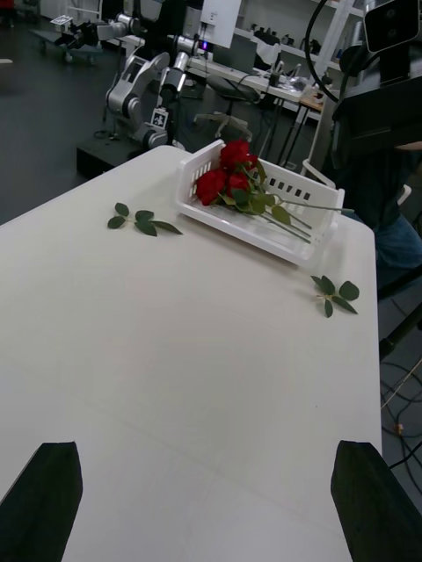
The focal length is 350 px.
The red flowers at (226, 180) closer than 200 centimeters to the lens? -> yes
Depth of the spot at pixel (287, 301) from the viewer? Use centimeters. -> 67.7 centimeters
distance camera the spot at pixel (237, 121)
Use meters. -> 3.745 meters
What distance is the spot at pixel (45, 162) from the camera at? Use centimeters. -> 241.0 centimeters
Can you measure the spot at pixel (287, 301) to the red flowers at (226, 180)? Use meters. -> 0.356 meters
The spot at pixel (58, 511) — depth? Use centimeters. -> 9.7 centimeters
